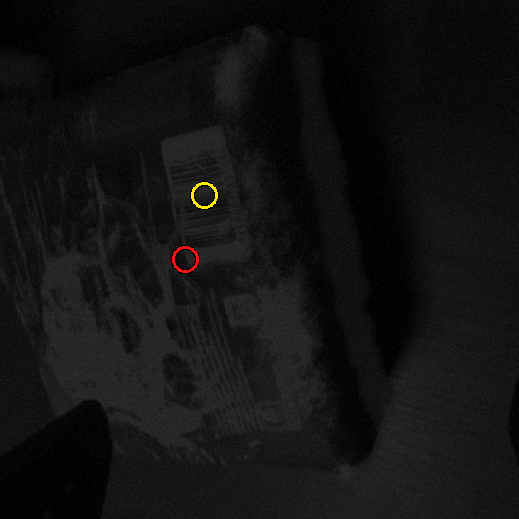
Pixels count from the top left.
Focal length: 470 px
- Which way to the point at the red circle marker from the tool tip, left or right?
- Left
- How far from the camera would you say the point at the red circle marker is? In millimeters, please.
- 126 millimeters
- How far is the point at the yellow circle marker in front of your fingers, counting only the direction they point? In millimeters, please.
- 43 millimeters
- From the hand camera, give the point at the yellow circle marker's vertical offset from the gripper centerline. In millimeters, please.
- Up by 36 millimeters
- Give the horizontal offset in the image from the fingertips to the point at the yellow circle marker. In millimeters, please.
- Left by 23 millimeters
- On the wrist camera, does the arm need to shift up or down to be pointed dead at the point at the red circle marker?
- Up
